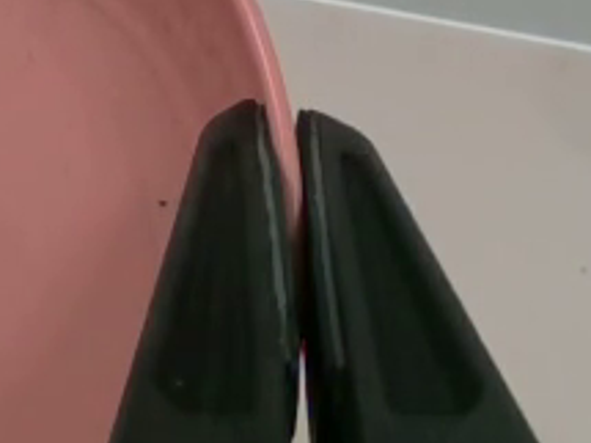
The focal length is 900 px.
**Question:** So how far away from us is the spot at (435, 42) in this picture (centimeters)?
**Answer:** It's 64.1 centimeters away.

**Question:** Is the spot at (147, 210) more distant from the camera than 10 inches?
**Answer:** no

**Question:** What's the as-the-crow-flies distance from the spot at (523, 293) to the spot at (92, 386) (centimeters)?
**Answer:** The distance is about 39.3 centimeters.

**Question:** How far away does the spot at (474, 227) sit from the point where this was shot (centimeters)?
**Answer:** Close to 53.7 centimeters.

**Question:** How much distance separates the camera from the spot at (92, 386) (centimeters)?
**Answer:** The depth is 14.9 centimeters.

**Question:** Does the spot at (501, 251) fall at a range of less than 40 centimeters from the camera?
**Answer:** no

